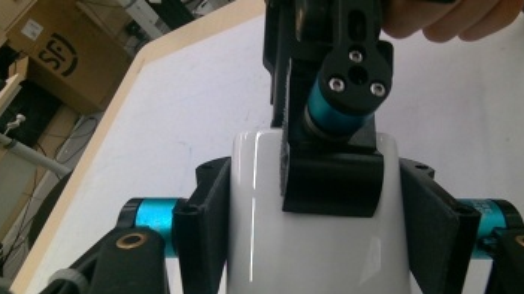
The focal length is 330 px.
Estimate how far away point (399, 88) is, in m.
0.254
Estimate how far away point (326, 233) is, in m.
0.085
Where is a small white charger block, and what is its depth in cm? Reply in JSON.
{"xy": [318, 267], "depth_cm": 8.2}
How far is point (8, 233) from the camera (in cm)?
206.3
